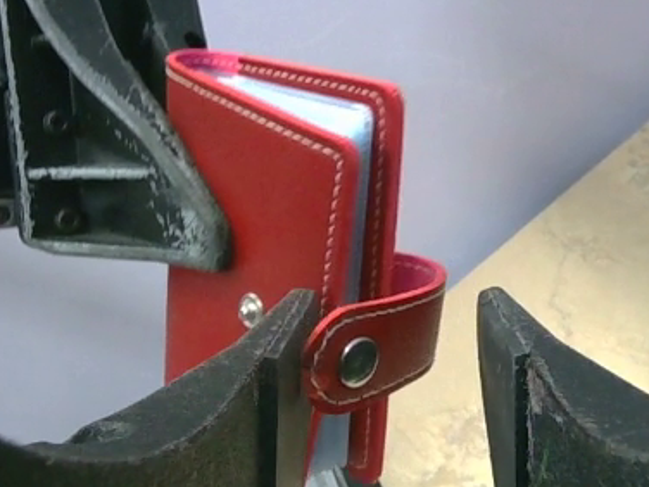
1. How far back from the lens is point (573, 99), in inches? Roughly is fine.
28 inches
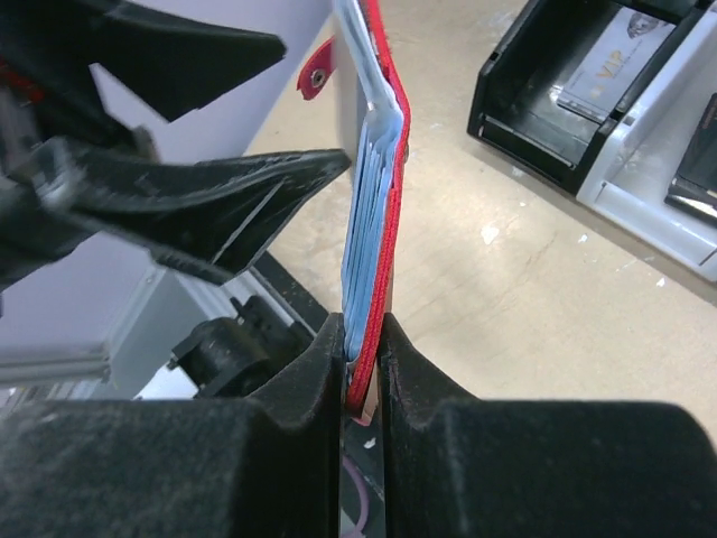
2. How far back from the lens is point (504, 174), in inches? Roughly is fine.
17 inches
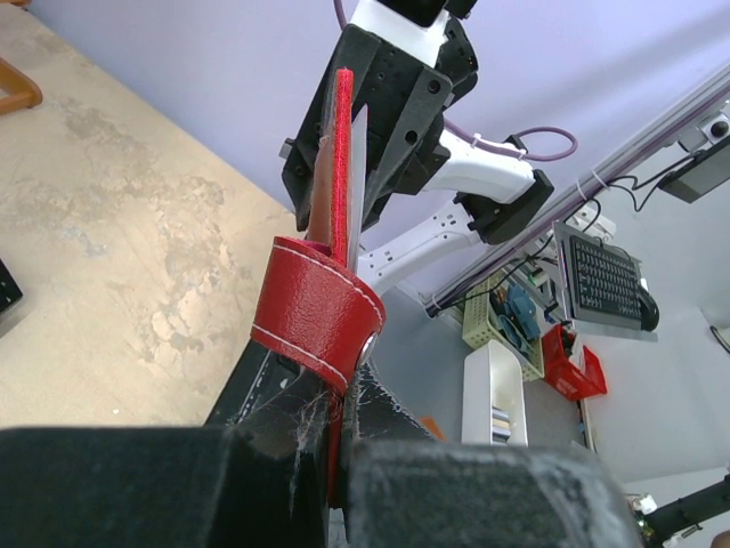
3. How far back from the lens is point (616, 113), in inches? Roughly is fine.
29 inches
